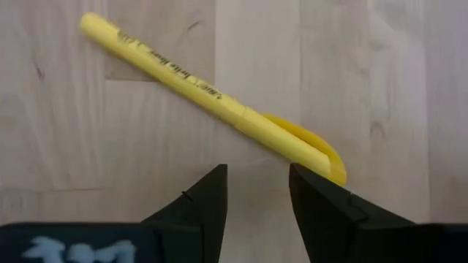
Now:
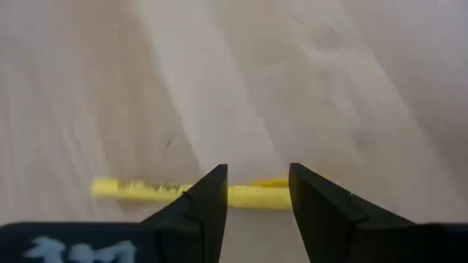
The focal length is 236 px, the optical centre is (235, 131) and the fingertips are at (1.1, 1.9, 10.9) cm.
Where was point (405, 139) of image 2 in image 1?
[410, 144]
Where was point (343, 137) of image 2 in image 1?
[362, 117]
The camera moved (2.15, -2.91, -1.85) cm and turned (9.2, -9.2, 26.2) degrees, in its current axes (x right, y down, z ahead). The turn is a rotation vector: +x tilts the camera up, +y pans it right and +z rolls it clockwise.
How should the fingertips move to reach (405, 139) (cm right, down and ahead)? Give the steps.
Match in image 1: (410, 144)
Lens distortion: small
Corrected for the turn = (410, 144) rotated by (-9.2, 9.2, -26.2) degrees = (469, 86)
Parallax in x = 469 - 405 = 64 px
Pixels from centre = 469 - 235 = 234 px
Depth = (focal length * move right - pixels from centre * move ahead) / parallax = (236 * 2.15 - 234 * (-1.85)) / 64 = (507.4 - (-432.9)) / 64 = 940.3 / 64 = 14.7 cm
Right of the camera = (x - centre x) * depth / focal length = (405 - 235) * 14.7 / 236 = 10.6 cm
Down from the camera = (y - centre y) * depth / focal length = (139 - 131) * 14.7 / 236 = 0.5 cm
Offset = (right, down, depth) - fingertips = (10.6, 0.5, 14.7) - (1.1, 1.9, 10.9) = (9.5, -1.4, 3.8) cm
Would closing now pinch that exact spot? no
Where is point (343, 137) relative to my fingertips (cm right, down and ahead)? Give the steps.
Match in image 1: (362, 117)
Lens distortion: small
Corrected for the turn = (362, 117) rotated by (-9.2, 9.2, -26.2) degrees = (399, 86)
Parallax in x = 399 - 343 = 56 px
Pixels from centre = 399 - 235 = 164 px
Depth = (focal length * move right - pixels from centre * move ahead) / parallax = (236 * 2.15 - 164 * (-1.85)) / 56 = (507.4 - (-303.4)) / 56 = 810.8 / 56 = 14.5 cm
Right of the camera = (x - centre x) * depth / focal length = (343 - 235) * 14.5 / 236 = 6.6 cm
Down from the camera = (y - centre y) * depth / focal length = (137 - 131) * 14.5 / 236 = 0.4 cm
Offset = (right, down, depth) - fingertips = (6.6, 0.4, 14.5) - (1.1, 1.9, 10.9) = (5.5, -1.5, 3.6) cm
Would closing now pinch that exact spot? no
